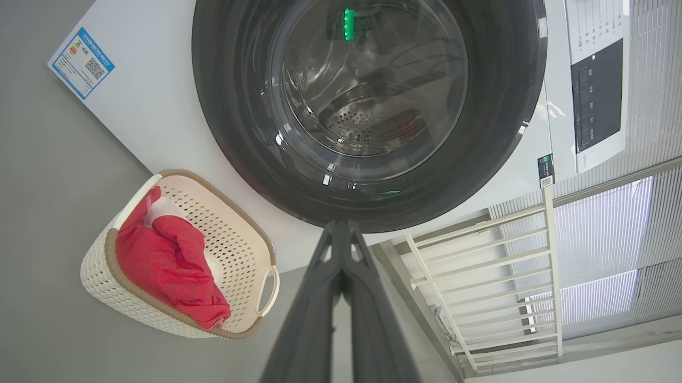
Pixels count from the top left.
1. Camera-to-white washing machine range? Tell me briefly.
Somewhere near 46.1 cm.
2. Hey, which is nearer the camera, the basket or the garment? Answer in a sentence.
The nearer one is the garment.
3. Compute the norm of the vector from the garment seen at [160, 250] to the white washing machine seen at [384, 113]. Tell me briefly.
Close to 45.6 cm.
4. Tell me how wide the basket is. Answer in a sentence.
My estimate is 31.3 cm.
